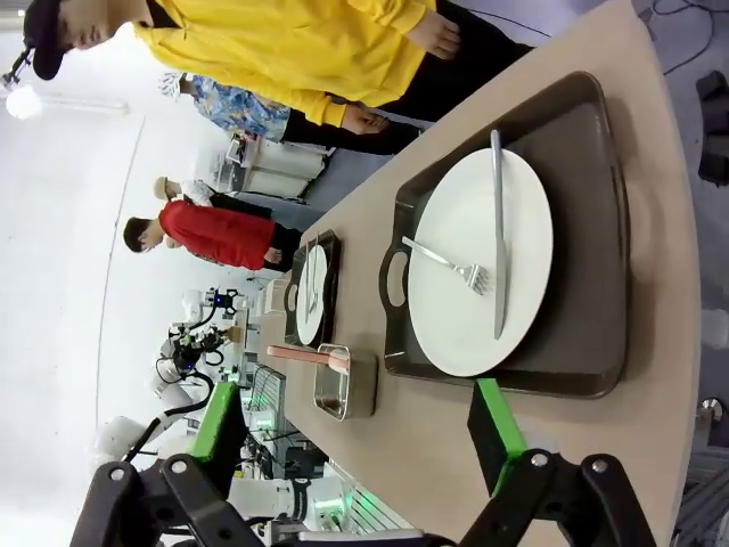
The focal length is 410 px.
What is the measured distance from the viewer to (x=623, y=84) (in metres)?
0.294

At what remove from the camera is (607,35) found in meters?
0.306

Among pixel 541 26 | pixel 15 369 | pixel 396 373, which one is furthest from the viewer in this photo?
pixel 15 369

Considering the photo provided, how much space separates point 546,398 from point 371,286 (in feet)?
1.465

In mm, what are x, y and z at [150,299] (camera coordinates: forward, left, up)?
(4076, 2340, -199)

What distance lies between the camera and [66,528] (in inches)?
114.38

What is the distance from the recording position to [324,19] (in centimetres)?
72.3

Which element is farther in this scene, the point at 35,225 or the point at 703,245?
the point at 35,225

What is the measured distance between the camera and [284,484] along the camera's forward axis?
1029 millimetres

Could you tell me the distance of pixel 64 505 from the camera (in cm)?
328.6

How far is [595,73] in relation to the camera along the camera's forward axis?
0.326 meters

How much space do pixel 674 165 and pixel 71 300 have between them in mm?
4820

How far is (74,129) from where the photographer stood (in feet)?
12.126

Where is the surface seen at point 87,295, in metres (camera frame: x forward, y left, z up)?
(3.734, 2.999, -0.160)

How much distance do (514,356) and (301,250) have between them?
0.977 m

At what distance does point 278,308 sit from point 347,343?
1.357 m

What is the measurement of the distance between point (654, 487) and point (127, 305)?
4.657 m

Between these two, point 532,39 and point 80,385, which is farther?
point 80,385

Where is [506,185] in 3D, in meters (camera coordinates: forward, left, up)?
(0.421, -0.152, 0.104)

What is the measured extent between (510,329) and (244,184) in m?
4.704

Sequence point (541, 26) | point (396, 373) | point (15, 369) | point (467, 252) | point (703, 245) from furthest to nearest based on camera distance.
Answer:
point (15, 369) > point (541, 26) > point (703, 245) > point (396, 373) > point (467, 252)

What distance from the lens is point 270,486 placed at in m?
1.007

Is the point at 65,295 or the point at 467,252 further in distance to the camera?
the point at 65,295
